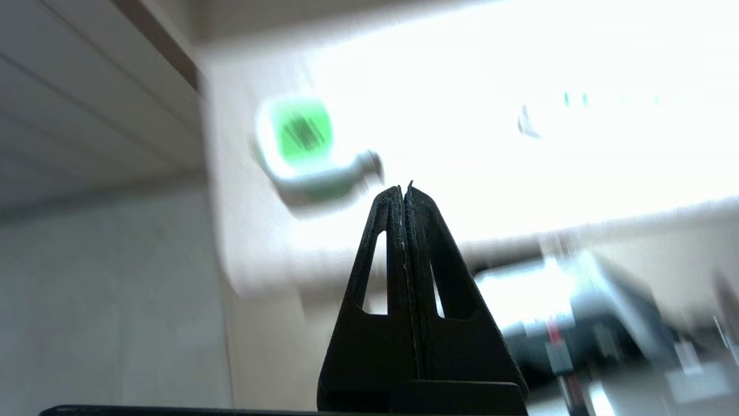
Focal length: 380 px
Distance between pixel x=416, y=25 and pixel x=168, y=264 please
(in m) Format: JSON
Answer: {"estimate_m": 1.046}
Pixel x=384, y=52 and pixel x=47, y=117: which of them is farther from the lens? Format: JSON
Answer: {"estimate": "pixel x=47, y=117"}
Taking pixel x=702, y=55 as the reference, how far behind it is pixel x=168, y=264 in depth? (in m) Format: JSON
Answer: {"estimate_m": 0.793}
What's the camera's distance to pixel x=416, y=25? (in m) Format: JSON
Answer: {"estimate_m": 0.329}
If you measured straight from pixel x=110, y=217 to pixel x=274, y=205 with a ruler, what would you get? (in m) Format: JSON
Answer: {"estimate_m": 1.096}
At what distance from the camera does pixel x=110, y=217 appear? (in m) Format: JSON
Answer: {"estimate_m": 1.138}
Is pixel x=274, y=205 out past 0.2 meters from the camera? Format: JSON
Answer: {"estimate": true}
